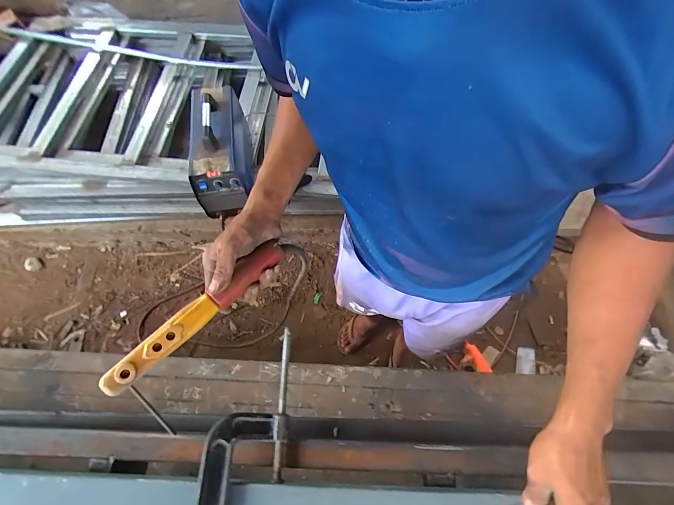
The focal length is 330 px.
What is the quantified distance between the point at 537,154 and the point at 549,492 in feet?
1.222

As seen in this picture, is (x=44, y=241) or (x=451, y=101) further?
(x=44, y=241)

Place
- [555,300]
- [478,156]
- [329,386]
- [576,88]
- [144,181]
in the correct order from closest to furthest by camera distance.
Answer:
1. [576,88]
2. [478,156]
3. [329,386]
4. [144,181]
5. [555,300]

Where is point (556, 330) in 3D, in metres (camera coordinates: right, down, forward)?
(0.904, 0.323, 1.345)

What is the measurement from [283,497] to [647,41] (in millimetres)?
588

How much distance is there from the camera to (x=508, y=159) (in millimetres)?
219

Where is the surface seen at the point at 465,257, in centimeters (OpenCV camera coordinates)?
(15.7, 0.6, 39.9)

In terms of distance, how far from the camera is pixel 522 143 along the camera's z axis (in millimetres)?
208

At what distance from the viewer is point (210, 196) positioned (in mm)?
1031

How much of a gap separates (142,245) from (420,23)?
1.755m

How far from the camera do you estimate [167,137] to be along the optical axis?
1385mm

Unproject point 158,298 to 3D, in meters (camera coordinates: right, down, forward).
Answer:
(-0.831, 0.214, 1.520)

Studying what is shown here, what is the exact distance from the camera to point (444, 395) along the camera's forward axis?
65.4 centimetres

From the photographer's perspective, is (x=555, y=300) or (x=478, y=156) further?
(x=555, y=300)

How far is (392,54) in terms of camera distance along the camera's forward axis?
20.3cm

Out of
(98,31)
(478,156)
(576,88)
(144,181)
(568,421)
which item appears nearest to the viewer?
(576,88)

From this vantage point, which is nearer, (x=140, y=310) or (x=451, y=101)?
(x=451, y=101)

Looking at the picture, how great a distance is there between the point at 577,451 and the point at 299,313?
1.200 m

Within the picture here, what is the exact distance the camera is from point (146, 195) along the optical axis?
4.445 feet

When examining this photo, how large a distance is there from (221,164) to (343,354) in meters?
0.875

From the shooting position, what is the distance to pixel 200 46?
60.96 inches

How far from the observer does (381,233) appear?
0.403 metres

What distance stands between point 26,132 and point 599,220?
2.014 metres
